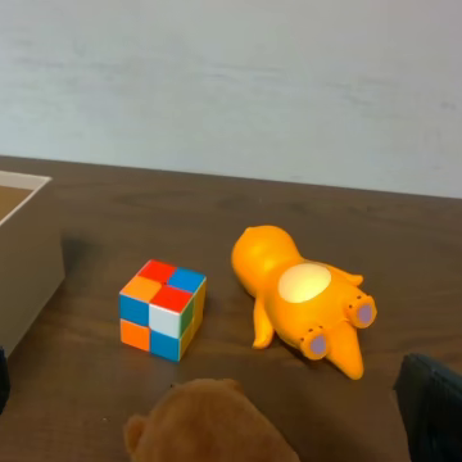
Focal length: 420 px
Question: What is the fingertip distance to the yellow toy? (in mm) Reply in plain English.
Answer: 209 millimeters, roughly.

